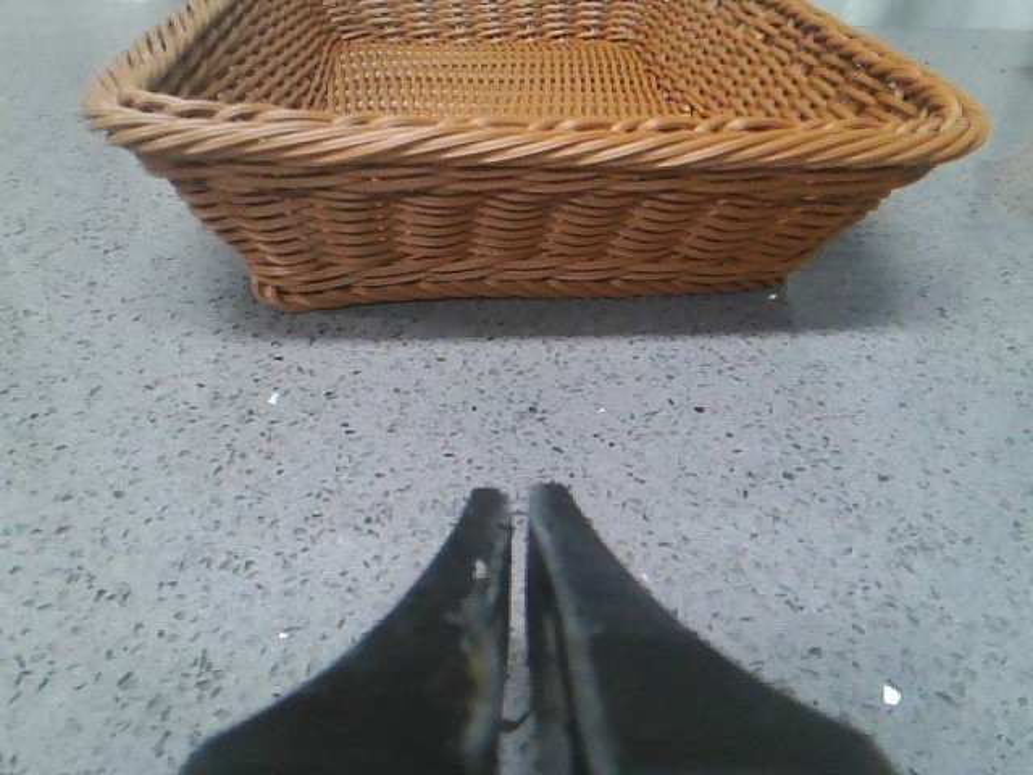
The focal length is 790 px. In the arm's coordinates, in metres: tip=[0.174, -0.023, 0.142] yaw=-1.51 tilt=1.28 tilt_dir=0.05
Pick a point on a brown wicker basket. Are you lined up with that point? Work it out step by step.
Brown wicker basket: pixel (533, 152)
Spot straight below the gripper: (496, 720)
Offset right in the picture ≈ 0.004 m
Offset up in the picture ≈ 0.109 m
Picture right, in the arm's axes = (cos(yaw), sin(yaw)) = (cos(-1.51), sin(-1.51)) = (0.061, -0.998)
Picture up, in the arm's axes = (-sin(yaw), cos(yaw)) = (0.998, 0.061)
Move = offset right × picture right + offset up × picture up = 0.004 × (0.061, -0.998) + 0.109 × (0.998, 0.061) = (0.109, 0.003) m
Target = tip + move = (0.174, -0.023) + (0.109, 0.003) = (0.283, -0.020) m
Length of the move = √(0.109² + 0.003²) = 0.109 m
Lined up (within 0.02 m)? 0.109 ≥ 0.02, so no
